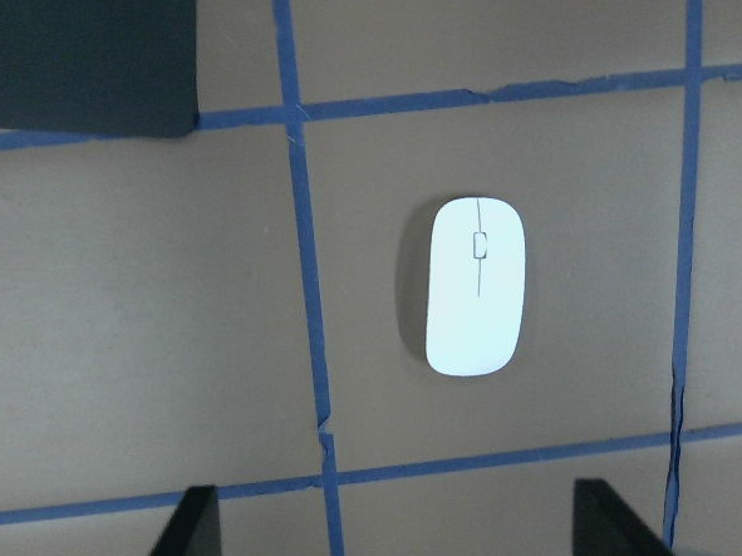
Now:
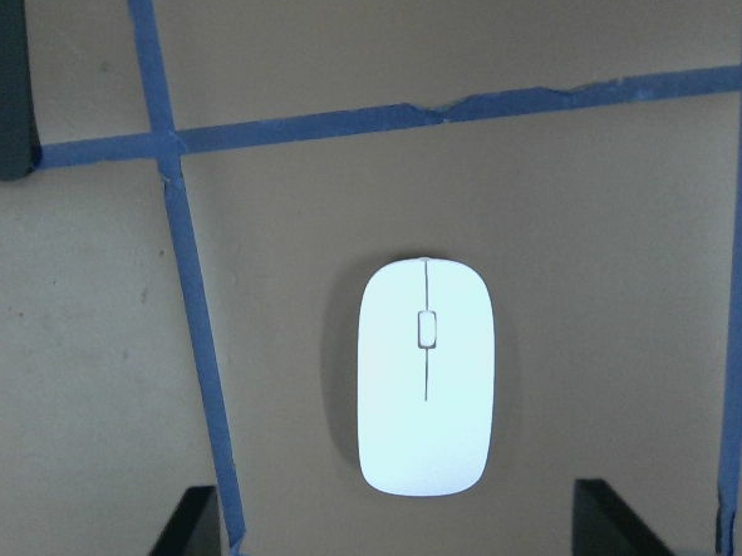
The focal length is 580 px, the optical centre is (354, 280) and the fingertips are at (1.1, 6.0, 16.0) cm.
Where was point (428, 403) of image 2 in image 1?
[479, 299]
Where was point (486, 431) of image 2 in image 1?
[517, 322]
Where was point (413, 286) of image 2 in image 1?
[470, 215]
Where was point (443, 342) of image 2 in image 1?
[491, 254]
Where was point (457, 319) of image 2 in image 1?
[500, 238]
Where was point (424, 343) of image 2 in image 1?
[478, 255]
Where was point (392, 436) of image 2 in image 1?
[451, 325]
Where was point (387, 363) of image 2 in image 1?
[452, 269]
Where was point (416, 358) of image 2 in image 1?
[472, 265]
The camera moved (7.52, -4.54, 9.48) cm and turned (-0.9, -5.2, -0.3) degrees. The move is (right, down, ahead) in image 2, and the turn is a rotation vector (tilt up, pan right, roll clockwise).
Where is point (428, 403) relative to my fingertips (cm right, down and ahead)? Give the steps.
Same point in image 1: (479, 299)
Lens distortion: small
Corrected for the turn = (479, 299) rotated by (0.9, 5.2, 0.3) degrees = (535, 291)
Disparity in y = 291 − 403 = -112 px
Pixels from centre = 291 − 280 = 11 px
Depth = (focal length × move down − pixels from centre × move ahead) / disparity = (580 × (-4.54) − 11 × 9.48) / (-112) = (-2633.2 − 104.28) / (-112) = -2737.48 / (-112) = 24.4 cm
Right of the camera = (x − centre x) × depth / focal length = (428 − 354) × 24.4 / 580 = 3.1 cm
Down from the camera = (y − centre y) × depth / focal length = (403 − 280) × 24.4 / 580 = 5.2 cm
From the fingertips = (right, down, depth) − fingertips = (3.1, 5.2, 24.4) − (1.1, 6.0, 16.0) = (2.0, -0.8, 8.4) cm
Between the fingers? no
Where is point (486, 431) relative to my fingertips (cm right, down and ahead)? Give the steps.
Same point in image 1: (517, 322)
Lens distortion: small
Corrected for the turn = (517, 322) rotated by (0.9, 5.2, 0.3) degrees = (575, 315)
Disparity in y = 315 − 431 = -116 px
Pixels from centre = 315 − 280 = 35 px
Depth = (focal length × move down − pixels from centre × move ahead) / disparity = (580 × (-4.54) − 35 × 9.48) / (-116) = (-2633.2 − 331.8) / (-116) = -2965 / (-116) = 25.6 cm
Right of the camera = (x − centre x) × depth / focal length = (486 − 354) × 25.6 / 580 = 5.8 cm
Down from the camera = (y − centre y) × depth / focal length = (431 − 280) × 25.6 / 580 = 6.7 cm
From the fingertips = (right, down, depth) − fingertips = (5.8, 6.7, 25.6) − (1.1, 6.0, 16.0) = (4.7, 0.7, 9.6) cm
Between the fingers? no
